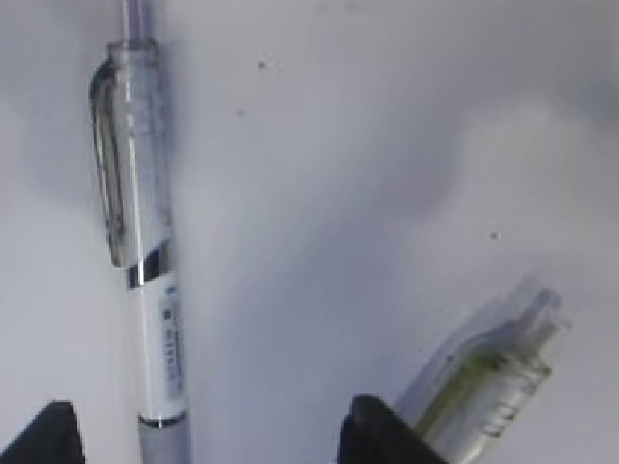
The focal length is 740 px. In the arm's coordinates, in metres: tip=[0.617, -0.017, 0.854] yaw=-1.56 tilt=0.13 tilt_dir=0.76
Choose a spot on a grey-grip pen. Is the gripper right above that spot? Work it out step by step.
Grey-grip pen: at (150, 323)
Where the gripper would land: (220, 291)
Error right in the picture ≈ -0.016 m
Error up in the picture ≈ -0.005 m
Picture right, in the arm's axes = (cos(yaw), sin(yaw)) = (cos(-1.56), sin(-1.56)) = (0.011, -1.000)
Picture up, in the arm's axes = (-sin(yaw), cos(yaw)) = (1.000, 0.011)
Move = error right × picture right + error up × picture up = -0.016 × (0.011, -1.000) + (-0.005) × (1.000, 0.011) = (-0.005, 0.016) m
Target = tip + move = (0.617, -0.017) + (-0.005, 0.016) = (0.612, -0.001) m
Length of the move = √((-0.005)² + 0.016²) = 0.017 m
Lined up (within 0.02 m)? 0.017 < 0.02, so yes
